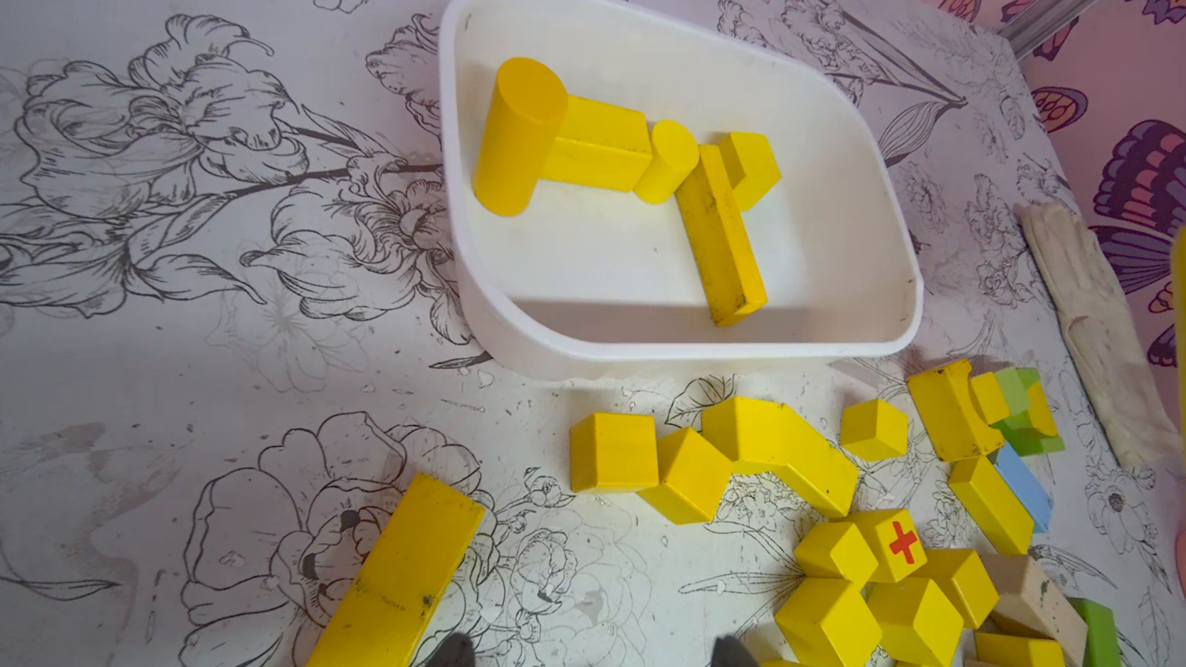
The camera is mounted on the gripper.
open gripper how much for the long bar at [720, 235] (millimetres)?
31 mm.
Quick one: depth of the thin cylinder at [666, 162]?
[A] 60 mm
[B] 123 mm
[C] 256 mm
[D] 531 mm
C
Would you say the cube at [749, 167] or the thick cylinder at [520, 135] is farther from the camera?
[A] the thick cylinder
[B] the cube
B
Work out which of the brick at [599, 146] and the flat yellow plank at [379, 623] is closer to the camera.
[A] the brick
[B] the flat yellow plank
B
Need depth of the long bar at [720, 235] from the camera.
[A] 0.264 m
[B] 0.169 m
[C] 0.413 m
A
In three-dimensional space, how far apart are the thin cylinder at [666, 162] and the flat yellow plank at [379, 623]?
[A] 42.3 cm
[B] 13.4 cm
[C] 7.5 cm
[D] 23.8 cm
D
